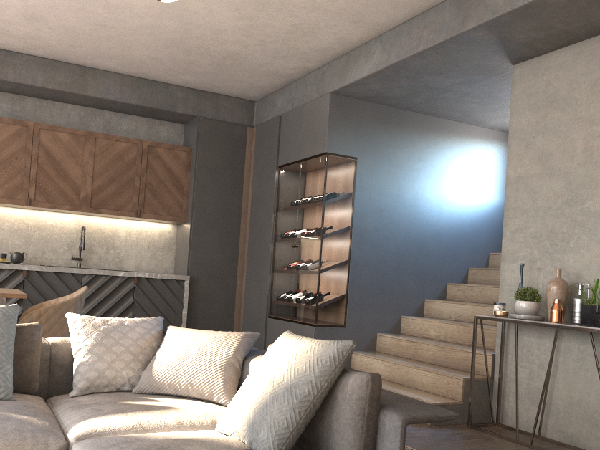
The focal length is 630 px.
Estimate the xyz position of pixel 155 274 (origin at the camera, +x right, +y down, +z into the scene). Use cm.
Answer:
(-155, 54, 676)

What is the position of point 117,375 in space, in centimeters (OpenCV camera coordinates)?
(-88, 72, 299)

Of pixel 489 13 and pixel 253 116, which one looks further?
pixel 253 116

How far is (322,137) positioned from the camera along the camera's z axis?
6061 millimetres

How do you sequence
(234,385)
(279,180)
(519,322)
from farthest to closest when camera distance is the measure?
(279,180) → (519,322) → (234,385)

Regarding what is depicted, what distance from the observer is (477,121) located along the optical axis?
6707 mm

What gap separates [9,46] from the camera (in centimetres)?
617

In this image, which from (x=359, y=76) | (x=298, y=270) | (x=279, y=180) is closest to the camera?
(x=359, y=76)

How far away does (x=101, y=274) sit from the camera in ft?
21.3

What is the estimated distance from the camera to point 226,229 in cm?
727

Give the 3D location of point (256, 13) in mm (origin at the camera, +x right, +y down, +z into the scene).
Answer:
(-341, -1659, 5101)

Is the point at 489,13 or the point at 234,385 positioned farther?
the point at 489,13

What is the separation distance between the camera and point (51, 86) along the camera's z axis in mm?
6460

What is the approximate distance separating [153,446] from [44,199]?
16.4 ft

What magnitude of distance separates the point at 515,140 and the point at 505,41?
75 cm

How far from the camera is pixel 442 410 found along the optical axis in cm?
211

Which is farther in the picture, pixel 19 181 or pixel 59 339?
pixel 19 181

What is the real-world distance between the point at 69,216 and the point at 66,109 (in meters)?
1.17

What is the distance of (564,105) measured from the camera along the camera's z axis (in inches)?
180

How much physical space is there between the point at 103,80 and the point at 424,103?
10.9 ft

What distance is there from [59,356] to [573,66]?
3844 millimetres

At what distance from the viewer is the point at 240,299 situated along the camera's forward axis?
24.0ft

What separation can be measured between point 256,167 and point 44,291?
268 cm
